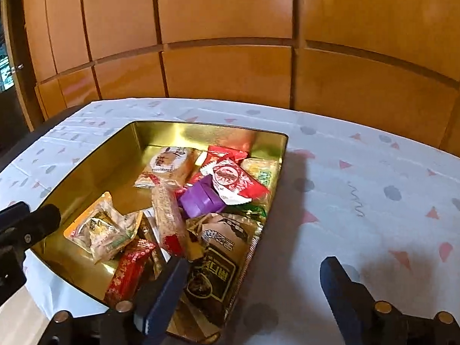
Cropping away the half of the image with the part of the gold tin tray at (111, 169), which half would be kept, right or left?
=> Right.
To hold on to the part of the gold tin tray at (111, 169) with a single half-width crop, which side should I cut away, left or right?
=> Right.
